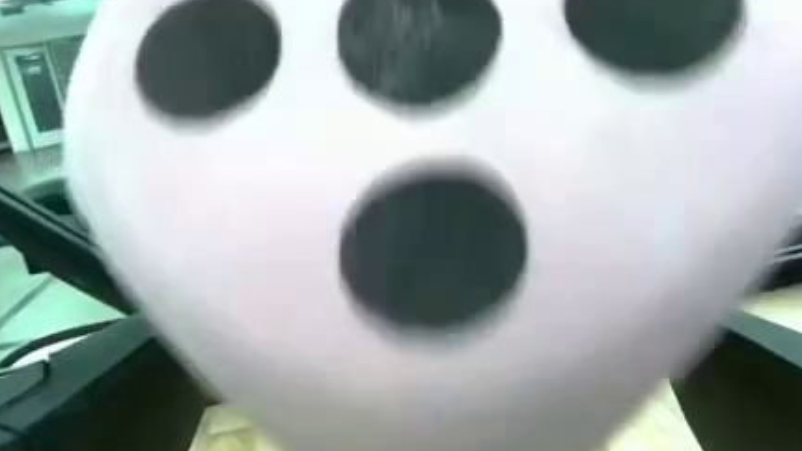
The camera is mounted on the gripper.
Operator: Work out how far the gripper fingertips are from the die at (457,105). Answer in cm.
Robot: Around 5.6 cm to the die at (457,105).
